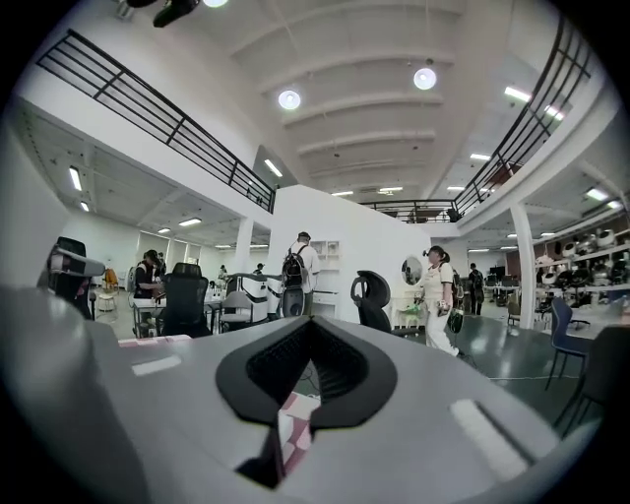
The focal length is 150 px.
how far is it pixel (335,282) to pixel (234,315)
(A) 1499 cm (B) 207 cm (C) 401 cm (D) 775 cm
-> B
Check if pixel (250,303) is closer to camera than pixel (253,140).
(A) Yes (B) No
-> A
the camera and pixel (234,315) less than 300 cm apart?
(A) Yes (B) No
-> A
